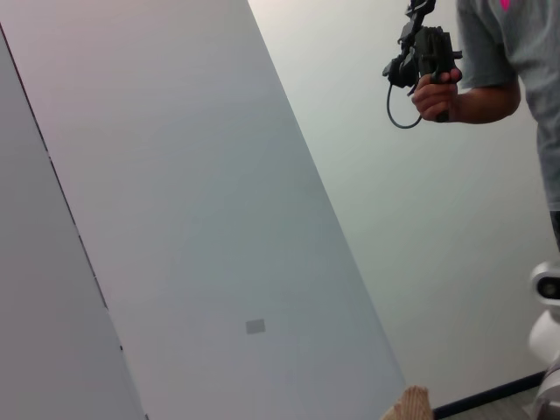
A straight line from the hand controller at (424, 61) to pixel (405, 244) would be 1.484 metres long.
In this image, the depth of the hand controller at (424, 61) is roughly 0.968 metres.
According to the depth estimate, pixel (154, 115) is 0.896 metres from the camera.
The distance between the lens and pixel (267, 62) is 0.967 metres.
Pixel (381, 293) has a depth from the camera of 2.400 metres.
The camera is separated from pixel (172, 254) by 0.865 metres.
